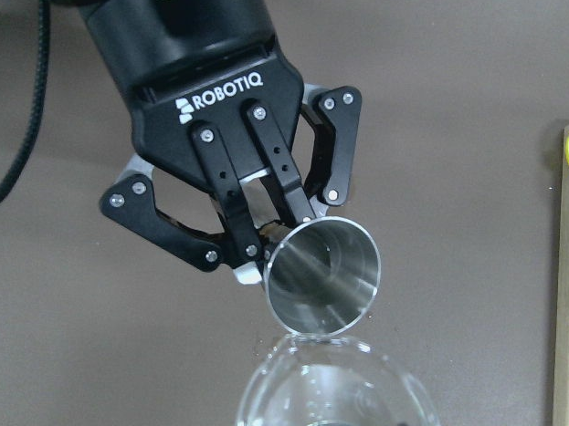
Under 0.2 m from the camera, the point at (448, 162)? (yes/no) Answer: no
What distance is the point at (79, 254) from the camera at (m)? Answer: 0.329 m
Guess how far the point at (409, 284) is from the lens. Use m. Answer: 0.368 m
